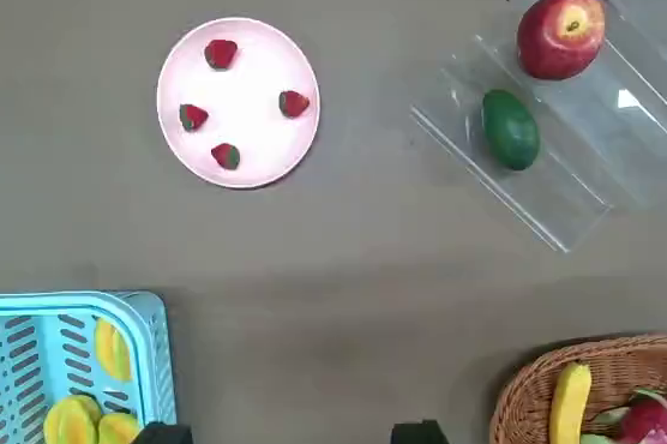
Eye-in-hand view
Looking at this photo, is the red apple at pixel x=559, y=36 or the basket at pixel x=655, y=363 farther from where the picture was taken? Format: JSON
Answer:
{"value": "basket"}
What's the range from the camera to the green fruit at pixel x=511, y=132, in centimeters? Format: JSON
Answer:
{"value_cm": 52.3}
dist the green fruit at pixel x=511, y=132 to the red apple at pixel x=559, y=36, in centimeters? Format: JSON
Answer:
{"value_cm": 10.9}
